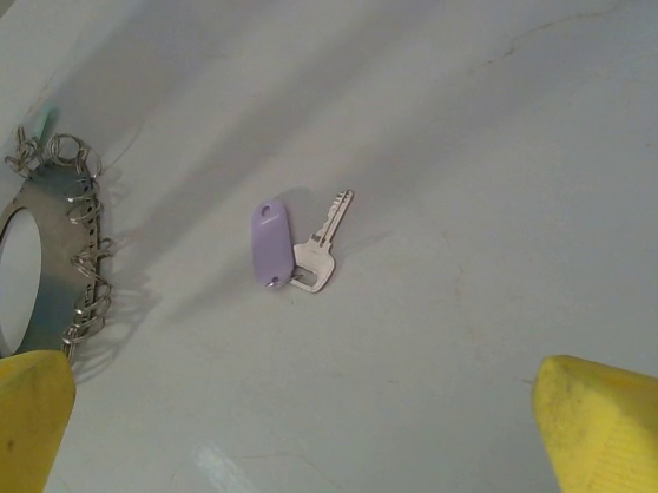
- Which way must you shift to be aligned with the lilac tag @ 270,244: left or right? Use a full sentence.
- With the gripper as reference, the lilac tag @ 270,244 sits to the left.
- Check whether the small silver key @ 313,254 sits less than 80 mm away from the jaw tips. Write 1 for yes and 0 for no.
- 0
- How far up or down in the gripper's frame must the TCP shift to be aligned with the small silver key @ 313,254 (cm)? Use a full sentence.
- The gripper's vertical error to the small silver key @ 313,254, expressed in its own frame, is 4.4 cm down.
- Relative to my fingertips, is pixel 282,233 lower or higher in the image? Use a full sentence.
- In the image, pixel 282,233 appears higher than the fingertips.
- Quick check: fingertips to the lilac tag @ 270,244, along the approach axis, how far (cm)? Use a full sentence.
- The forward offset of the lilac tag @ 270,244 from the gripper's fingertips along the gripper's axis is 12.7 cm.
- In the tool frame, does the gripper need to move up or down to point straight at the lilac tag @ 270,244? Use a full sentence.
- In the gripper frame, pointing straight at the lilac tag @ 270,244 requires the gripper to move down.
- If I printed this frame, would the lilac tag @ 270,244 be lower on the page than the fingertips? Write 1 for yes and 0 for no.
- 0.
